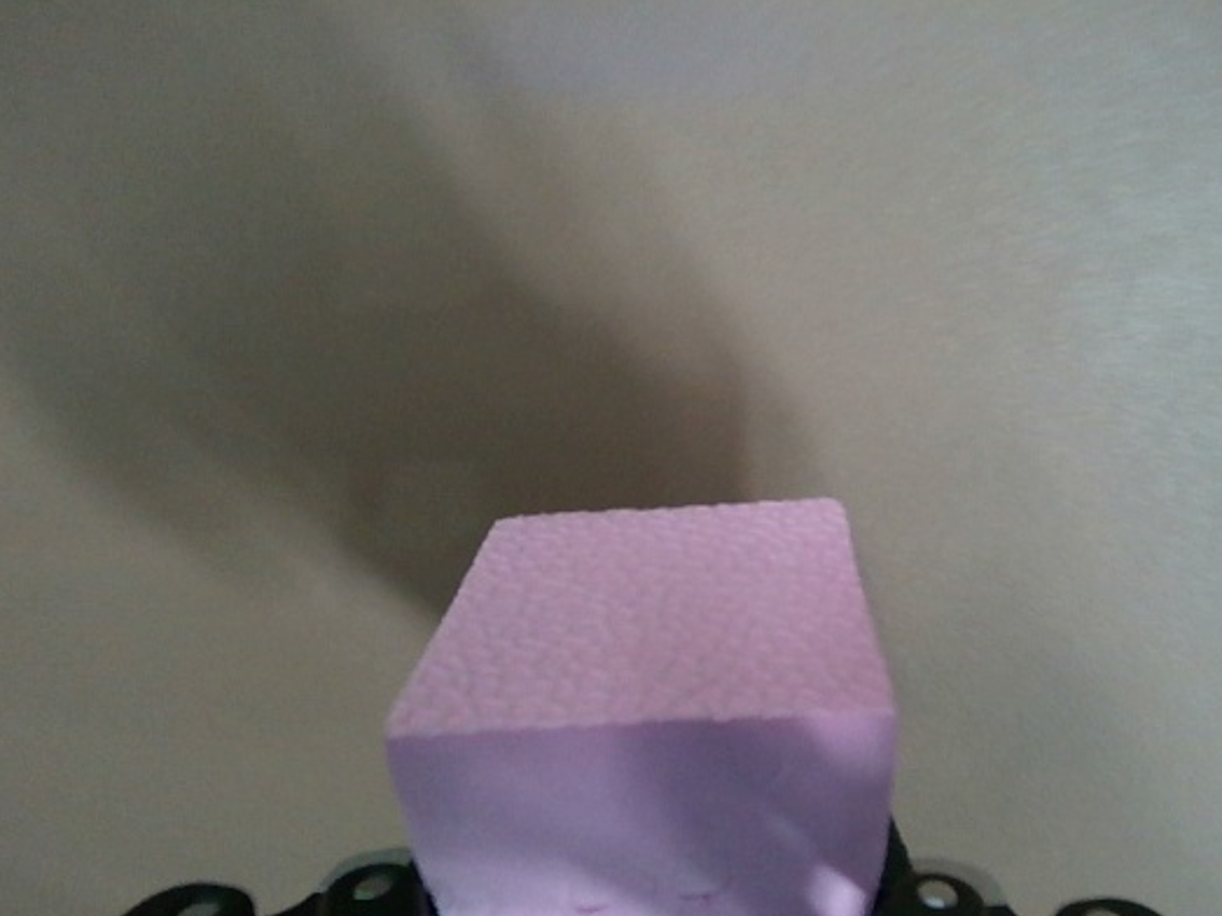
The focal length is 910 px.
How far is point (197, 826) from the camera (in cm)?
24.4
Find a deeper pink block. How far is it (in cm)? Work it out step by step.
Location: (643, 718)
Edge pixels: (393, 772), (891, 772)
Size in pixels = 891 - 393 = 498 px
Real size ≈ 5.9 cm
Depth = focal length * real size / size in pixels = 910 * 5.9 / 498 = 10.8 cm
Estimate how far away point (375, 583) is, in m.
0.20
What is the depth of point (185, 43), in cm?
15.5
